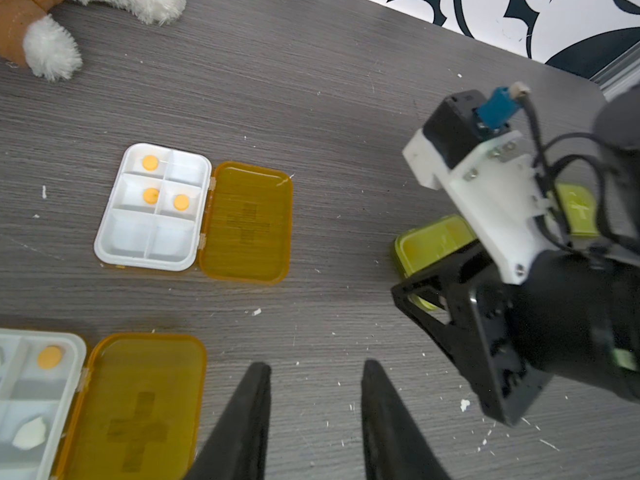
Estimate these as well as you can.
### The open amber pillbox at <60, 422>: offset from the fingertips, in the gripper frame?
Left: 5.4 in, then down: 3.9 in, then forward: 1.9 in

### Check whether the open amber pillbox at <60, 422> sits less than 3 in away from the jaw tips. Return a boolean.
False

